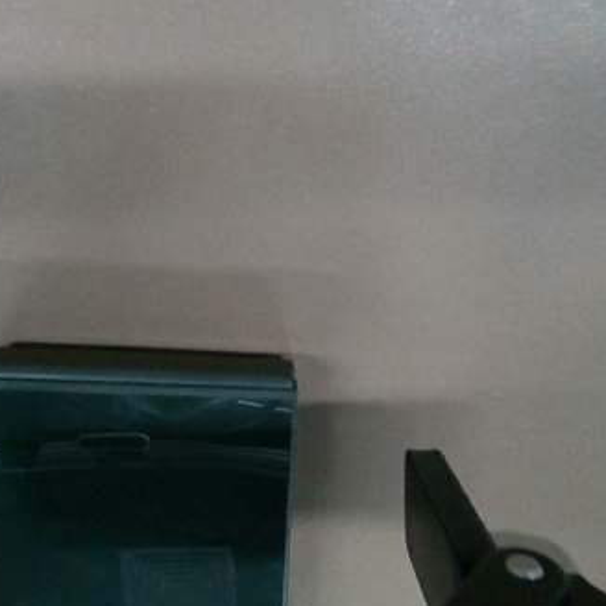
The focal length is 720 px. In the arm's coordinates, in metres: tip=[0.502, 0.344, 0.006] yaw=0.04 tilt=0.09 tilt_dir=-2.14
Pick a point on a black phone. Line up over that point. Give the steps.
Black phone: at (137, 499)
Going straight down, the gripper lands at: (195, 466)
Gap right in the picture ≈ -0.010 m
Gap up in the picture ≈ 0.004 m
Picture right, in the arm's axes = (cos(yaw), sin(yaw)) = (cos(0.04), sin(0.04)) = (0.999, 0.040)
Picture up, in the arm's axes = (-sin(yaw), cos(yaw)) = (-0.040, 0.999)
Move = gap right * picture right + gap up * picture up = -0.010 * (0.999, 0.040) + 0.004 * (-0.040, 0.999) = (-0.010, 0.004) m
New position = tip + move = (0.502, 0.344) + (-0.010, 0.004) = (0.492, 0.348) m
Distance to move = sqrt((-0.010)^2 + 0.004^2) = 0.011 m
Already lined up (within 0.02 m)? 0.011 < 0.02, so yes
